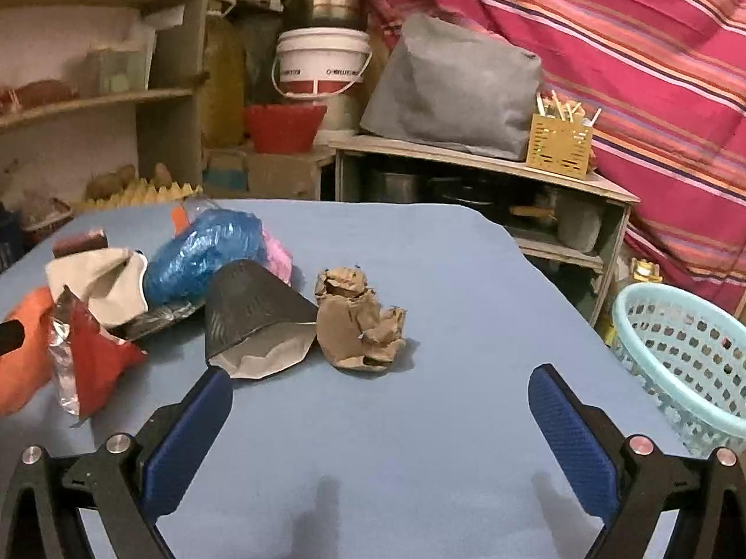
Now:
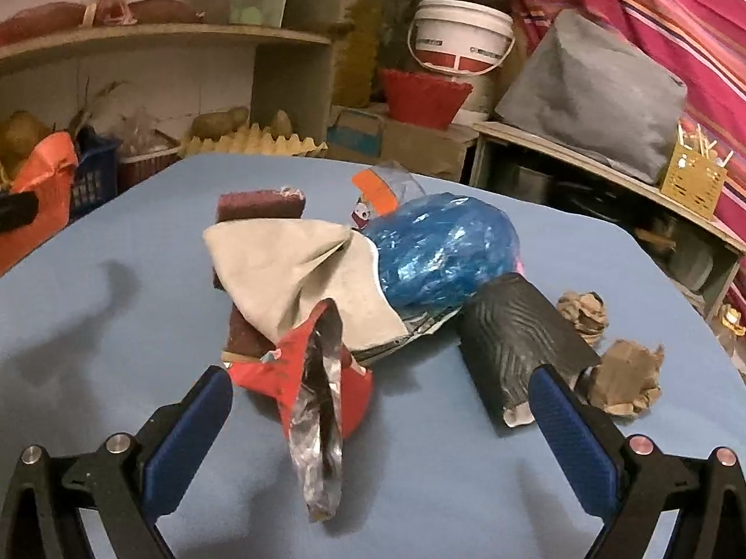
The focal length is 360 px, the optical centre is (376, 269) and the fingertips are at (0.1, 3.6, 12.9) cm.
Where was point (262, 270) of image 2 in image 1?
[74, 289]
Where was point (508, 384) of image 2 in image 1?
[217, 350]
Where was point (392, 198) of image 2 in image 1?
[187, 222]
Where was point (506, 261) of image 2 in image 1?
[240, 252]
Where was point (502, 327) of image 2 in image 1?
[218, 302]
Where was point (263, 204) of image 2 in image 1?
[79, 242]
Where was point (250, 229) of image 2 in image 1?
[69, 261]
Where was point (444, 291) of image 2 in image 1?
[194, 283]
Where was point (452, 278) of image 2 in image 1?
[199, 272]
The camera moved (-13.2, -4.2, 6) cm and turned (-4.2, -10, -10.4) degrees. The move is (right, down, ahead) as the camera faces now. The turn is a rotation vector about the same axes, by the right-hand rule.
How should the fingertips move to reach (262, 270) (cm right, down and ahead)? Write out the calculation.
Match in image 1: (74, 289)
Lens distortion: too large to triangulate
Depth ≈ 17.5 cm
Right of the camera ≈ -5.7 cm
Down from the camera ≈ 0.1 cm
From the fingertips = (right, down, depth) - fingertips = (-5.7, 0.1, 17.5) - (0.1, 3.6, 12.9) = (-5.8, -3.5, 4.6) cm
Would closing now pinch that exact spot? no
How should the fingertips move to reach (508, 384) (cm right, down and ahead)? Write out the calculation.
Match in image 1: (217, 350)
Lens distortion: too large to triangulate
Depth ≈ 16.1 cm
Right of the camera ≈ 6.4 cm
Down from the camera ≈ 5.6 cm
From the fingertips = (right, down, depth) - fingertips = (6.4, 5.6, 16.1) - (0.1, 3.6, 12.9) = (6.3, 2.0, 3.2) cm
Would closing now pinch that exact spot? no
